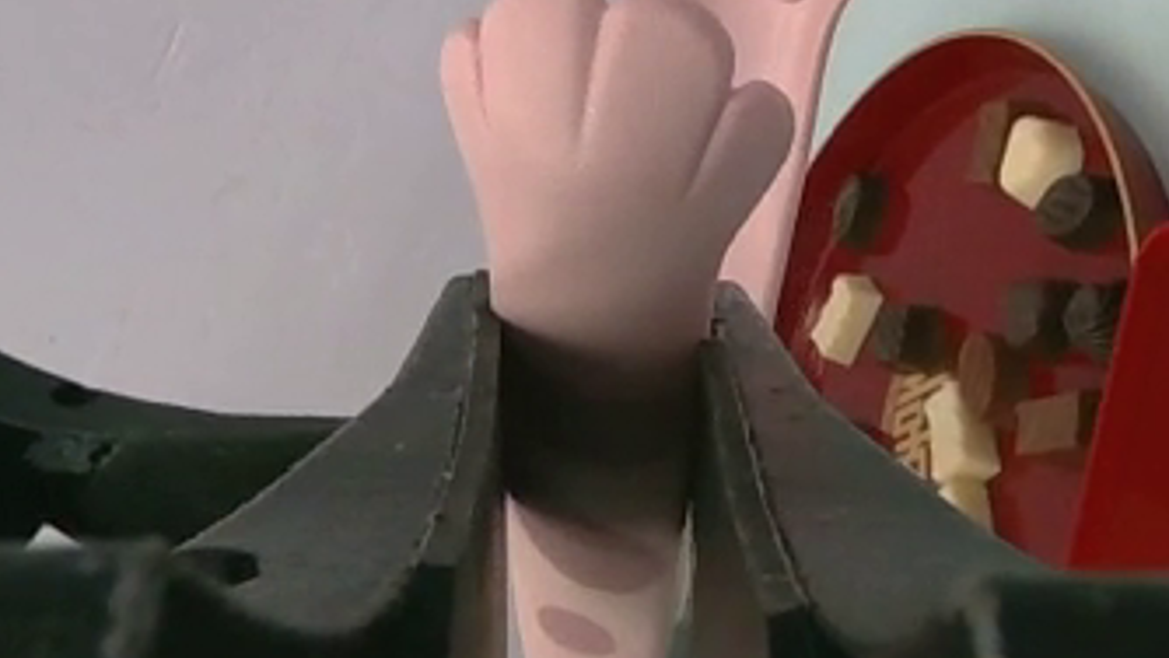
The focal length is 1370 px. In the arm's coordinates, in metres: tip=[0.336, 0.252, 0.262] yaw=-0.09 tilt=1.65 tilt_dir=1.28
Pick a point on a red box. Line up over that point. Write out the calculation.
Red box: pixel (1163, 481)
Where the gripper would land: right of the picture
Error right in the picture ≈ -0.112 m
Error up in the picture ≈ 0.116 m
Picture right, in the arm's axes = (cos(yaw), sin(yaw)) = (cos(-0.09), sin(-0.09)) = (0.996, -0.090)
Picture up, in the arm's axes = (-sin(yaw), cos(yaw)) = (0.090, 0.996)
Move = error right × picture right + error up × picture up = -0.112 × (0.996, -0.090) + 0.116 × (0.090, 0.996) = (-0.101, 0.126) m
Goal = tip + move = (0.336, 0.252) + (-0.101, 0.126) = (0.235, 0.378) m
Length of the move = √((-0.101)² + 0.126²) = 0.161 m
Already lined up (within 0.02 m)? 0.161 ≥ 0.02, so no
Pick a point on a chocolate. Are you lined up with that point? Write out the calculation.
Chocolate: pixel (1079, 211)
Where the gripper would land: right of the picture
Error right in the picture ≈ -0.121 m
Error up in the picture ≈ 0.239 m
Picture right, in the arm's axes = (cos(yaw), sin(yaw)) = (cos(-0.09), sin(-0.09)) = (0.996, -0.090)
Picture up, in the arm's axes = (-sin(yaw), cos(yaw)) = (0.090, 0.996)
Move = error right × picture right + error up × picture up = -0.121 × (0.996, -0.090) + 0.239 × (0.090, 0.996) = (-0.099, 0.249) m
Goal = tip + move = (0.336, 0.252) + (-0.099, 0.249) = (0.237, 0.501) m
Length of the move = √((-0.099)² + 0.249²) = 0.268 m
Lined up (within 0.02 m)? 0.268 ≥ 0.02, so no
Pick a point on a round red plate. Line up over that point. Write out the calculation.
Round red plate: pixel (964, 239)
Where the gripper would land: right of the picture
Error right in the picture ≈ -0.190 m
Error up in the picture ≈ 0.300 m
Picture right, in the arm's axes = (cos(yaw), sin(yaw)) = (cos(-0.09), sin(-0.09)) = (0.996, -0.090)
Picture up, in the arm's axes = (-sin(yaw), cos(yaw)) = (0.090, 0.996)
Move = error right × picture right + error up × picture up = -0.190 × (0.996, -0.090) + 0.300 × (0.090, 0.996) = (-0.162, 0.316) m
Goal = tip + move = (0.336, 0.252) + (-0.162, 0.316) = (0.174, 0.568) m
Length of the move = √((-0.162)² + 0.316²) = 0.355 m
Already lined up (within 0.02 m)? 0.355 ≥ 0.02, so no
